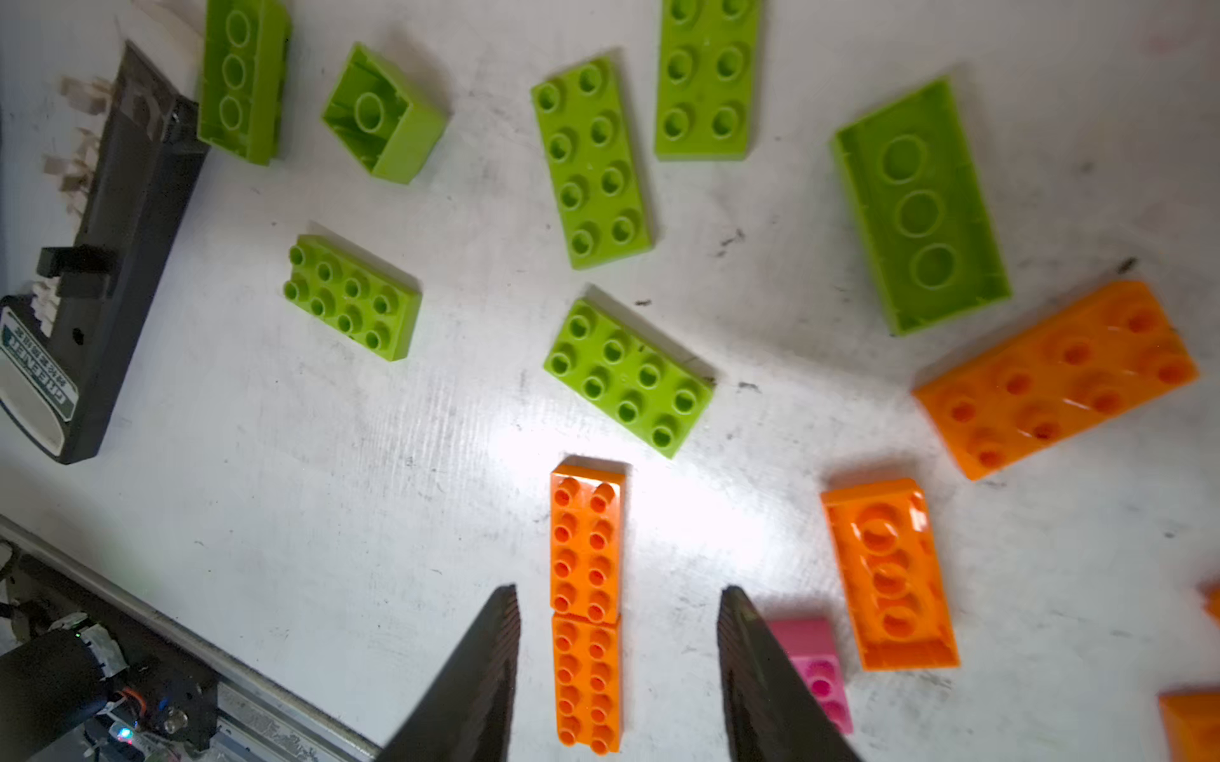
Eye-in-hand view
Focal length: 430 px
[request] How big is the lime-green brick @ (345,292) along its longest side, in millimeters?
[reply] 64
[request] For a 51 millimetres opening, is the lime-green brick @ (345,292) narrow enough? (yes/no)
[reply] yes
